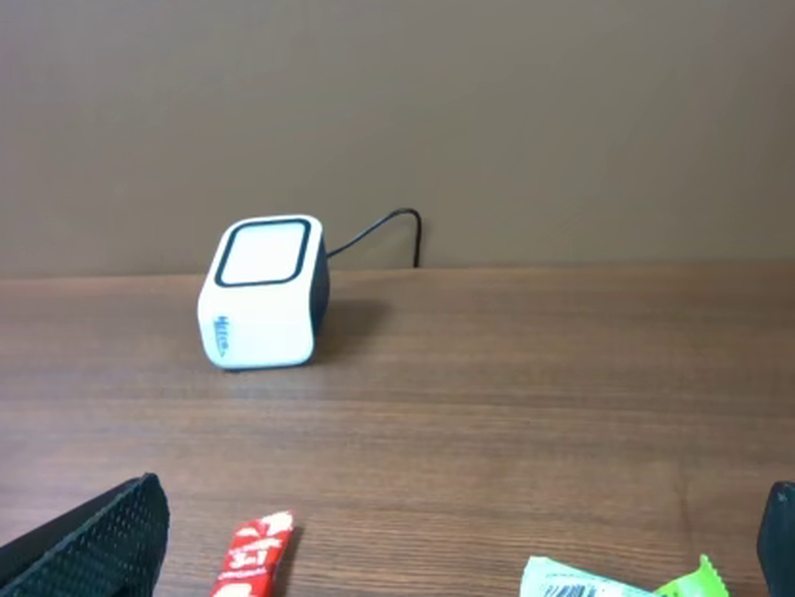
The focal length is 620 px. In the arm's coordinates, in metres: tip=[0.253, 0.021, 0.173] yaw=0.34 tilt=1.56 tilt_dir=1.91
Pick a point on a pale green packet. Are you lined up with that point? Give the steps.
Pale green packet: pixel (694, 590)
Where the gripper would land if it went straight down: below the image
Offset right in the image ≈ 0.089 m
Offset up in the image ≈ 0.117 m
Image right, in the arm's axes = (cos(yaw), sin(yaw)) = (cos(0.34), sin(0.34)) = (0.943, 0.333)
Image up, in the arm's axes = (-sin(yaw), cos(yaw)) = (-0.333, 0.943)
Move = offset right * image right + offset up * image up = 0.089 * (0.943, 0.333) + 0.117 * (-0.333, 0.943) = (0.045, 0.140) m
Goal = tip + move = (0.253, 0.021) + (0.045, 0.140) = (0.298, 0.161) m
Distance to move = sqrt(0.045^2 + 0.140^2) = 0.147 m
Lined up (within 0.02 m)? 0.147 >= 0.02, so no
